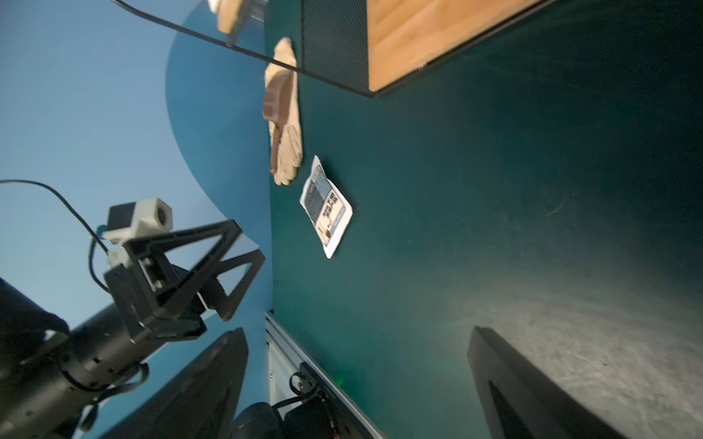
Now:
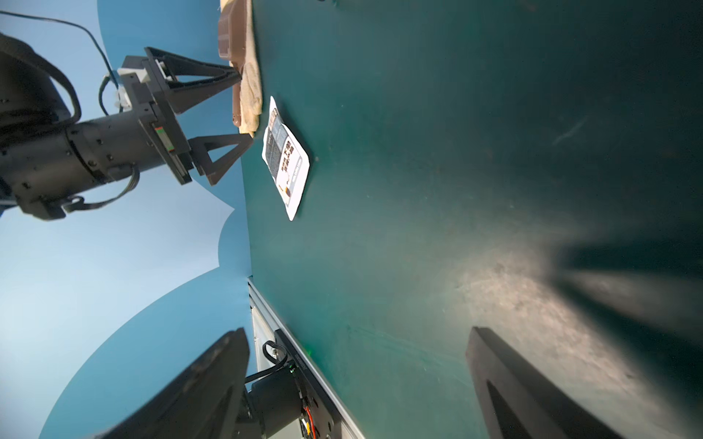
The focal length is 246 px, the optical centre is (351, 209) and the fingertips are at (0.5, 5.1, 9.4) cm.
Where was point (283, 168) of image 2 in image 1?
[325, 214]
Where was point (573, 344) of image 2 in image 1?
[569, 346]
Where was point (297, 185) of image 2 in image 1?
[338, 229]
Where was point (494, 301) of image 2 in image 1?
[513, 321]
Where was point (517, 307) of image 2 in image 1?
[531, 323]
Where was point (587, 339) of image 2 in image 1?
[578, 342]
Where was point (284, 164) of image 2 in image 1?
[326, 211]
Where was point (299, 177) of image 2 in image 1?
[341, 223]
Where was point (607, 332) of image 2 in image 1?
[592, 336]
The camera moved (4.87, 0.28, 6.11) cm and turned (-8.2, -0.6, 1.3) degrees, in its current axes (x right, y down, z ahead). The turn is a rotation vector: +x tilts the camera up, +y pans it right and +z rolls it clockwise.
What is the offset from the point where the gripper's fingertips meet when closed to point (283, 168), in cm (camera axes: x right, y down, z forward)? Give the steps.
Same point in image 1: (325, 214)
Lens distortion: small
Without the rotation = (325, 214) rotated by (8.2, 0.6, -1.3) degrees = (327, 179)
Shift in x = 327 - 283 = 44 px
Pixels from centre = 327 - 351 = -24 px
Depth = (focal length × move right - pixels from centre × move ahead) / shift = (246 × 4.87 - (-24) × 6.11) / 44 = (1198.02 - (-146.64)) / 44 = 1344.66 / 44 = 30.6 cm
Right of the camera ≈ -8.4 cm
Down from the camera ≈ -4.7 cm
From the fingertips = (right, down, depth) - fingertips = (-8.4, -4.7, 30.6) - (0.5, 5.1, 9.4) = (-8.9, -9.8, 21.2) cm
Between the fingers? no
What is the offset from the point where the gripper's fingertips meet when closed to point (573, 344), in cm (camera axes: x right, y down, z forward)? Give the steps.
Same point in image 1: (569, 346)
Lens distortion: small
Without the rotation = (569, 346) rotated by (8.2, 0.6, -1.3) degrees = (562, 299)
Shift in y = 299 - 344 = -45 px
Pixels from centre = 299 - 209 = 90 px
Depth = (focal length × move down - pixels from centre × move ahead) / shift = (246 × 0.28 - 90 × 6.11) / (-45) = (68.88 - 549.9) / (-45) = -481.02 / (-45) = 10.7 cm
Right of the camera ≈ 9.7 cm
Down from the camera ≈ 5.5 cm
From the fingertips = (right, down, depth) - fingertips = (9.7, 5.5, 10.7) - (0.5, 5.1, 9.4) = (9.2, 0.4, 1.3) cm
Between the fingers? no
